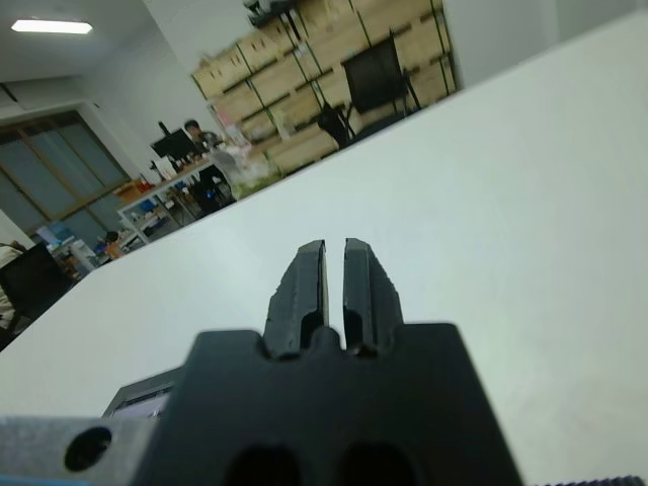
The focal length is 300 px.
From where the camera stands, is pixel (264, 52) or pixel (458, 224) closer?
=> pixel (458, 224)
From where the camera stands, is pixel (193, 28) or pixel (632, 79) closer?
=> pixel (632, 79)
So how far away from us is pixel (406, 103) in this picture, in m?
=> 2.36
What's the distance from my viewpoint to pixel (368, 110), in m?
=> 2.38
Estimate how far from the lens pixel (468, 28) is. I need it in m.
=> 2.14
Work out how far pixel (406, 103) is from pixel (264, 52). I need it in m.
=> 1.36
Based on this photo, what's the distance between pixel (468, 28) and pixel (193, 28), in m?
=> 2.33
